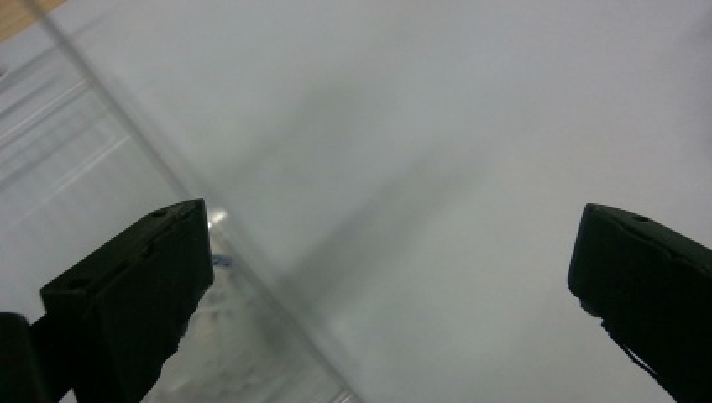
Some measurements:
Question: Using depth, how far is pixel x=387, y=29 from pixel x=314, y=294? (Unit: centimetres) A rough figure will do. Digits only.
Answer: 18

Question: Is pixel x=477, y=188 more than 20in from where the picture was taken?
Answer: No

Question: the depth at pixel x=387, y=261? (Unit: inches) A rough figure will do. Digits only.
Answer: 8

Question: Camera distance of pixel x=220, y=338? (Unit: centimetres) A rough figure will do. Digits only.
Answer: 20

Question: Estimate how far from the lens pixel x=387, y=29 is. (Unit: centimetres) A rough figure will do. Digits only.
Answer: 24

